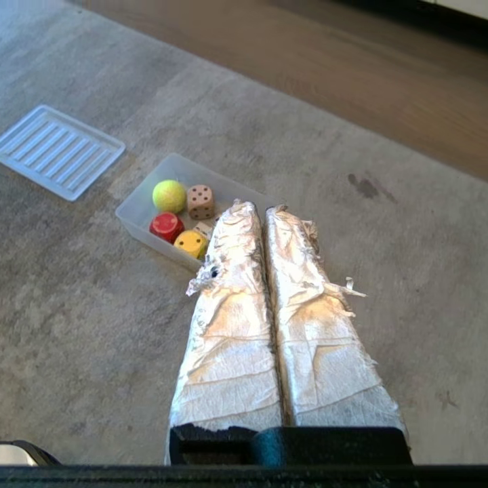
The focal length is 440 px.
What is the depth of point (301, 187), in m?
0.896
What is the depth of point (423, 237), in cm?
82.4
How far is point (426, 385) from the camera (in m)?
0.682
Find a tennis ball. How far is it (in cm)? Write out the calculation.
Pixel: (169, 192)
Edge pixels: (152, 196), (186, 196)
Size in the image = 186 - 152 = 34 px
Physical size ≈ 6.3 cm
Depth = focal length × physical size / size in the image = 440 × 6.3 / 34 = 81.5 cm
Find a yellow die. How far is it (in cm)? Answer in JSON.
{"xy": [190, 241], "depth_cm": 77.2}
